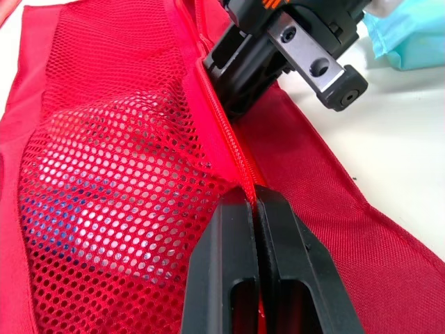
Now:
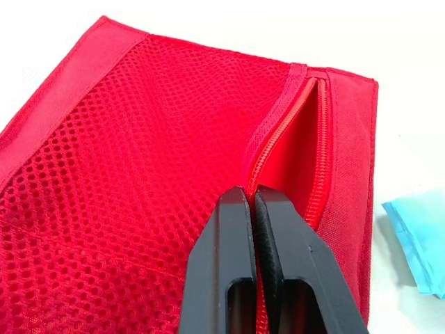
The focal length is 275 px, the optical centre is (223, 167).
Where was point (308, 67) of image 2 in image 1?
out of view
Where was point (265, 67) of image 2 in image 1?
out of view
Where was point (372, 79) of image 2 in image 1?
out of view
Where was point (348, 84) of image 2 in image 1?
out of view
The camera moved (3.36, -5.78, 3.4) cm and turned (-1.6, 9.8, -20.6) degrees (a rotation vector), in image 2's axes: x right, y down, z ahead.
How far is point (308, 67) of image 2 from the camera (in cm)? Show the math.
Same point in image 1: out of view, so can't triangulate
Estimated depth ≈ 14.9 cm
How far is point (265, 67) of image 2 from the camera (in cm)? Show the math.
Same point in image 1: out of view, so can't triangulate
Estimated depth ≈ 16.1 cm
